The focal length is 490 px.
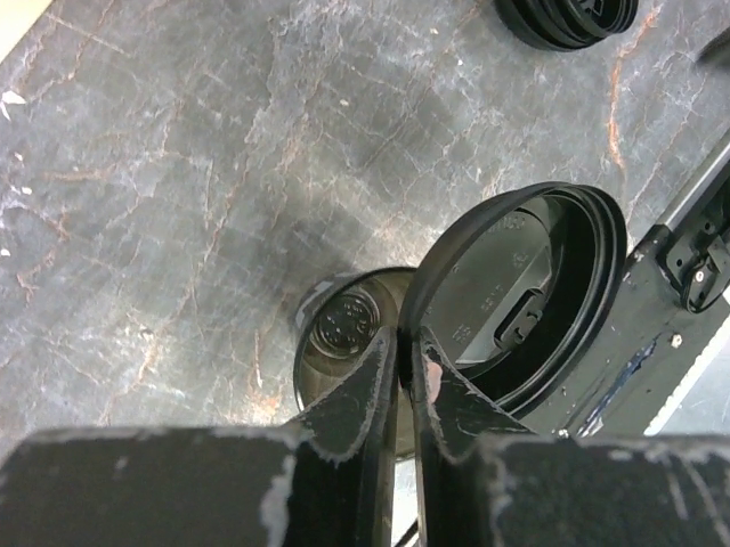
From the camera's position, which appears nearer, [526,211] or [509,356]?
[526,211]

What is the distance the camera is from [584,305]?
0.176 metres

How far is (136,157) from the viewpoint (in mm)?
261

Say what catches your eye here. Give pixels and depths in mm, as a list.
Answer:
- black lid (540, 274): 170 mm

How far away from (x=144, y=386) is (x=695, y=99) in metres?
0.434

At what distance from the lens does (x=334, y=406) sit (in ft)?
0.285

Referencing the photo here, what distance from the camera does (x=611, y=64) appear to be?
1.099 ft

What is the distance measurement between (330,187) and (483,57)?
0.427 ft

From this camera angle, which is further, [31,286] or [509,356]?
[31,286]

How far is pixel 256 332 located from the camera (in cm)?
28.9

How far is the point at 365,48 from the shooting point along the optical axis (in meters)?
0.286

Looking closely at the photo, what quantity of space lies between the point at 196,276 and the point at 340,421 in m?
0.216

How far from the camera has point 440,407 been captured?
0.085 meters

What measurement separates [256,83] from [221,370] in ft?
0.525

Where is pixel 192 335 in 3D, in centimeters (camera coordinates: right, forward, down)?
(-9.4, 28.0, 3.4)

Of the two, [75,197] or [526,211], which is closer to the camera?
[526,211]

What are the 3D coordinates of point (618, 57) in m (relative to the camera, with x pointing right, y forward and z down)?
(0.182, 0.336, -0.155)

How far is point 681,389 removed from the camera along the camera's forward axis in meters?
0.392
